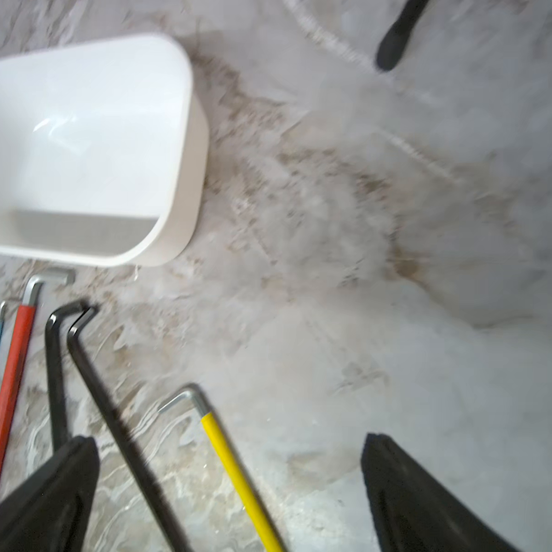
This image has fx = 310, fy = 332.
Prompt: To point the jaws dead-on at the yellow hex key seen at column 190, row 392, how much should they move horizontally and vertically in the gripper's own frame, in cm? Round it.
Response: Left by 3 cm / down by 10 cm

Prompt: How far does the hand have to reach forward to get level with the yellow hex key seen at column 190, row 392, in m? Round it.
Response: 0.12 m

